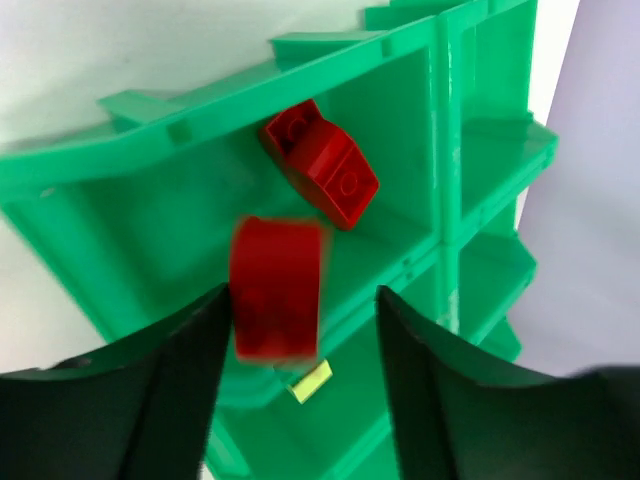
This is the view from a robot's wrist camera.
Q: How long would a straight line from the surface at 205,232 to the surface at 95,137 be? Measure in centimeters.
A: About 7.1 centimetres.
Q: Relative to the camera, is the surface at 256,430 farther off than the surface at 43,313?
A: Yes.
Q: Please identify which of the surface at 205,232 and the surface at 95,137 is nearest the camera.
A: The surface at 95,137.
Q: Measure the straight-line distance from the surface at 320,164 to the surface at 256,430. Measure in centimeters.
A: About 19.6 centimetres.
